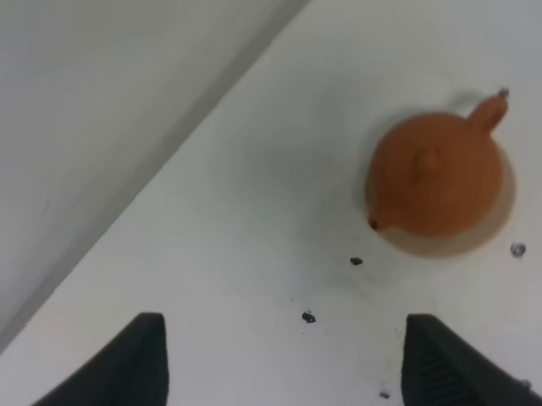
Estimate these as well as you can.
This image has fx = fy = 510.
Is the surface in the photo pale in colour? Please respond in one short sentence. Yes, the surface is pale in colour.
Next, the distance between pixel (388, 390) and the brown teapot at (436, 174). about 16.4 cm
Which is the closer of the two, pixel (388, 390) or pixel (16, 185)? pixel (388, 390)
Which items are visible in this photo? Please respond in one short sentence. A reddish-brown teapot, several small dark specks on a pale surface, and two dark gripper fingers are visible.
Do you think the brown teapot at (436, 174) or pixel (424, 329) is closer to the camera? pixel (424, 329)
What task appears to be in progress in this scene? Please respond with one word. Grasping
